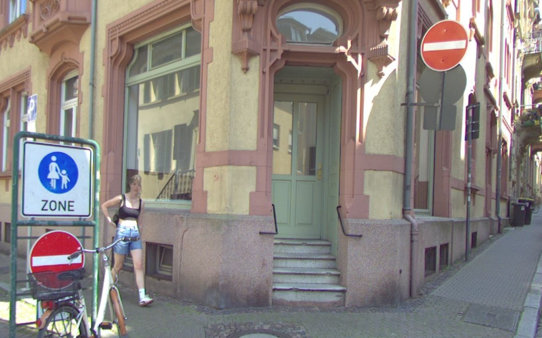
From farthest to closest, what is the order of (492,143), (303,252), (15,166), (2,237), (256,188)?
(492,143) > (2,237) > (303,252) > (256,188) > (15,166)

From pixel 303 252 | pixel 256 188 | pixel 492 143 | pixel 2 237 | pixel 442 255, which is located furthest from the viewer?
pixel 492 143

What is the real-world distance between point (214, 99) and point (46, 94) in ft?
18.6

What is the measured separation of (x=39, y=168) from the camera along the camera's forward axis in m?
4.29

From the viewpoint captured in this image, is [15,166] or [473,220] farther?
[473,220]

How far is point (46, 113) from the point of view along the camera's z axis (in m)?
9.68

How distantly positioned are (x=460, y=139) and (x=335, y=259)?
5294mm

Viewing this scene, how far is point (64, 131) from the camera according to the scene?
9.72 metres

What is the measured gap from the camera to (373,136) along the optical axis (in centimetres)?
627

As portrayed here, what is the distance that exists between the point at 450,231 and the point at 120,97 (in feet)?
21.7

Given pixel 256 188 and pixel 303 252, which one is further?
pixel 303 252

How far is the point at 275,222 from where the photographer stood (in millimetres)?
5845

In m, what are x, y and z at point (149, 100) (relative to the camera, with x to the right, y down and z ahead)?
(-2.41, -1.31, 8.80)

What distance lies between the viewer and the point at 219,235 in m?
5.76

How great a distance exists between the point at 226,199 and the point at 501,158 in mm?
13770

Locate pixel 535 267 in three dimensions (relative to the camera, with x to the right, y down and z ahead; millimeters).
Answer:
(5010, 1845, 9267)

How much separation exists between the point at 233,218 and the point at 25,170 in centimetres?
256

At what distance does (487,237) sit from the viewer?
1326 centimetres

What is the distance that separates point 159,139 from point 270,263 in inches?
168

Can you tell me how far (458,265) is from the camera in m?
9.12

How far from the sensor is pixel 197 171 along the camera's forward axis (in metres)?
6.21

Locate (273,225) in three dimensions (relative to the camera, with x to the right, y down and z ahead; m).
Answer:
(0.02, 0.70, 5.82)

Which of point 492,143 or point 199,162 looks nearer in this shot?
point 199,162
